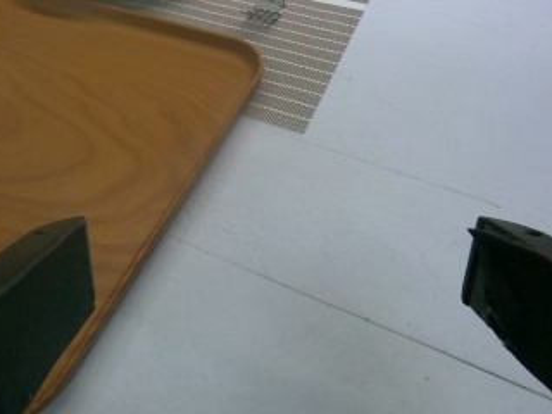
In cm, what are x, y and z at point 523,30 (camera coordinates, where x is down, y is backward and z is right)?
(-13.9, -31.1, 19.3)

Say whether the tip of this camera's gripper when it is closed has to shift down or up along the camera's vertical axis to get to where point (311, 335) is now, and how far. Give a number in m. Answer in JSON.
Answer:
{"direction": "down", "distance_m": 0.052}

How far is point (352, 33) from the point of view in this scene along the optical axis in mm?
300

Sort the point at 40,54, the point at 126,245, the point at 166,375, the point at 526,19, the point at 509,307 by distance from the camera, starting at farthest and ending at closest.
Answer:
1. the point at 526,19
2. the point at 40,54
3. the point at 126,245
4. the point at 166,375
5. the point at 509,307

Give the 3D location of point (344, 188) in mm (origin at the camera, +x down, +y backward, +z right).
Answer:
(-10, -219, 38)

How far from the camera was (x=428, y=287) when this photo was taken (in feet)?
0.626

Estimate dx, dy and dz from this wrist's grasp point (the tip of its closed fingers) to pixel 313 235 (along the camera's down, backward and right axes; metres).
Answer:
(0.009, -0.088, 0.020)

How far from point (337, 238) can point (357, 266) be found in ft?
0.058

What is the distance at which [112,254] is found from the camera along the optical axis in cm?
18.4

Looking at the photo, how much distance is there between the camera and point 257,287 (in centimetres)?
18.3

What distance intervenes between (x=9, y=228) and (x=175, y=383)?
123mm

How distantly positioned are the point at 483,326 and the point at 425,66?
0.187 meters

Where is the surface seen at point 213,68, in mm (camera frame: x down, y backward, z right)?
(-98, -262, -45)

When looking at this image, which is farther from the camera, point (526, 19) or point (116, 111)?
point (526, 19)

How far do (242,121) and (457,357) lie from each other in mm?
174

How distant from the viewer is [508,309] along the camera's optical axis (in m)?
0.085

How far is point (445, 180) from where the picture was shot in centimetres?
22.7

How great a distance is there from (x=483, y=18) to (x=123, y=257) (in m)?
0.332

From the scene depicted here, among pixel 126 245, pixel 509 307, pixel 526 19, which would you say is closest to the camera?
pixel 509 307

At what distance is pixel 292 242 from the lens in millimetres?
198

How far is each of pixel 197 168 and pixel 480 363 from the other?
16.3cm

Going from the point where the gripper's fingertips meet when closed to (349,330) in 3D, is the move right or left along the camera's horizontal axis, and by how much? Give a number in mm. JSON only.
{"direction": "right", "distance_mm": 35}

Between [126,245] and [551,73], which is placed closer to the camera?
[126,245]

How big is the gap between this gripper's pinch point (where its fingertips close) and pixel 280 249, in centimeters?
8.4

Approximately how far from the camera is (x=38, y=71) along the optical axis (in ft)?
0.834

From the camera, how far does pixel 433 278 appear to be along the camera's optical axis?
193mm

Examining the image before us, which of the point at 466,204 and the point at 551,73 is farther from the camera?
the point at 551,73
